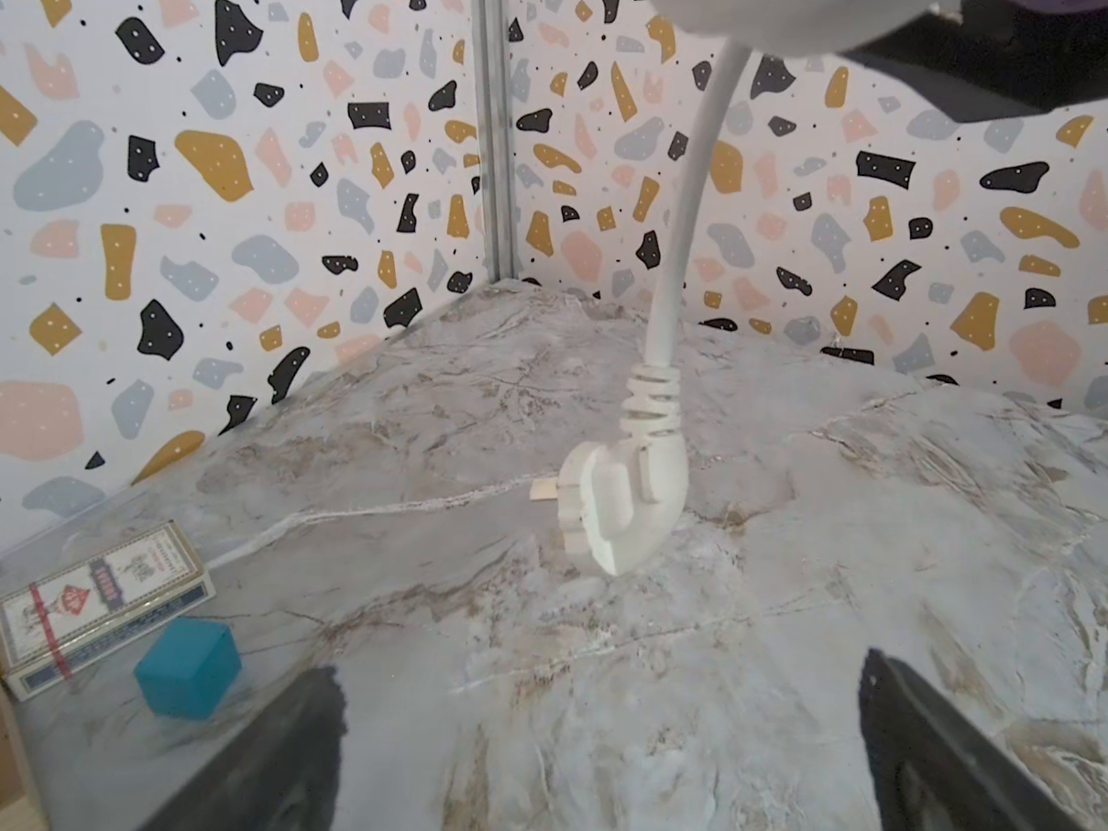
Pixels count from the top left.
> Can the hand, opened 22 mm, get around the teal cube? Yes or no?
no
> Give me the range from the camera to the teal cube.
289 mm.
